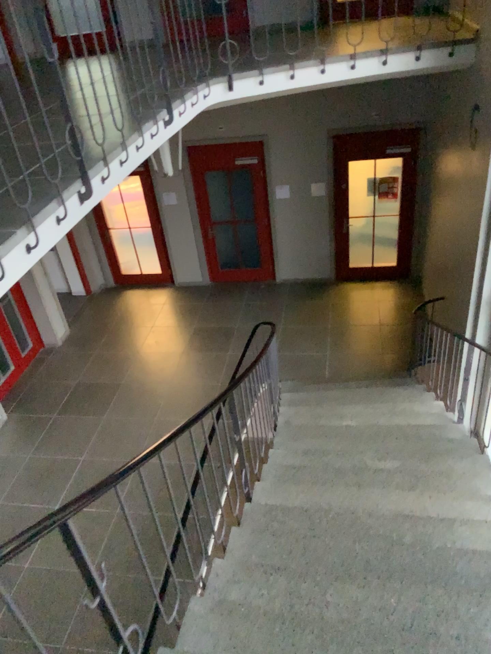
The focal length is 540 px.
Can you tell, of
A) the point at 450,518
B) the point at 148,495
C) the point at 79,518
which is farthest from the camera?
the point at 450,518

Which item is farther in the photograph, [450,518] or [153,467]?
[450,518]

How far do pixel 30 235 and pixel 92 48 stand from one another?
114cm

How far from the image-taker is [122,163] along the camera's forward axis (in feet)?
11.3

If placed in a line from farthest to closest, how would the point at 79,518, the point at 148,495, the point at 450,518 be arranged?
the point at 450,518
the point at 148,495
the point at 79,518

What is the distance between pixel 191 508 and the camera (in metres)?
2.34

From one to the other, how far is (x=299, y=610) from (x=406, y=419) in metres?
2.93

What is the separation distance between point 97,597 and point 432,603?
1.52m

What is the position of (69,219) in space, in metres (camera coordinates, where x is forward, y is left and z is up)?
(2.74, 0.89, 0.51)

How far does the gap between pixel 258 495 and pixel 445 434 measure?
1.97 metres

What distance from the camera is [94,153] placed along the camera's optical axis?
10.2 ft

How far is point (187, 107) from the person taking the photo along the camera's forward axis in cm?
422

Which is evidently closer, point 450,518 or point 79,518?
point 79,518

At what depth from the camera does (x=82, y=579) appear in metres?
1.51

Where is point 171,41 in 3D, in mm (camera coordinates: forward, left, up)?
(3926, 531, 2030)

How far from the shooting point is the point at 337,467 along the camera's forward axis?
3824 millimetres

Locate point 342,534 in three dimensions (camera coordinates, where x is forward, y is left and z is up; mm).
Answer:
(2885, -525, -1144)

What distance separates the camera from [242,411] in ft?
11.7

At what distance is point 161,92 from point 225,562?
10.1ft

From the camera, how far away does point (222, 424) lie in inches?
114

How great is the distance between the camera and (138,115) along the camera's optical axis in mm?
3506

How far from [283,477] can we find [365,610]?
1430mm
